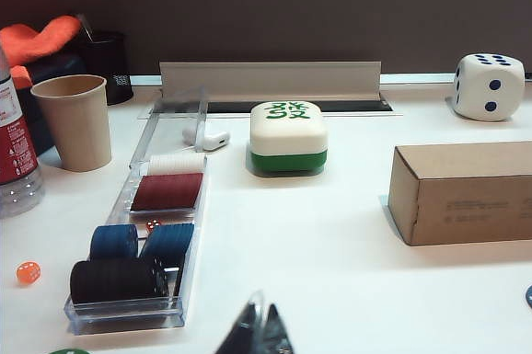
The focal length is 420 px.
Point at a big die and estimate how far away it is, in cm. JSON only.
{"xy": [488, 86], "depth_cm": 59.1}
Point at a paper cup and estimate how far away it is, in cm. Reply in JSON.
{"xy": [76, 120], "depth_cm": 44.2}
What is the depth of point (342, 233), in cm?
37.9
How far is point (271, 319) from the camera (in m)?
0.29
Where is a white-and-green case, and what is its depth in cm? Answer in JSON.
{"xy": [288, 137], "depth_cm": 44.5}
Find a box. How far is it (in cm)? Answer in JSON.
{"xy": [495, 192], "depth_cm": 34.9}
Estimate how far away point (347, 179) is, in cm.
46.3
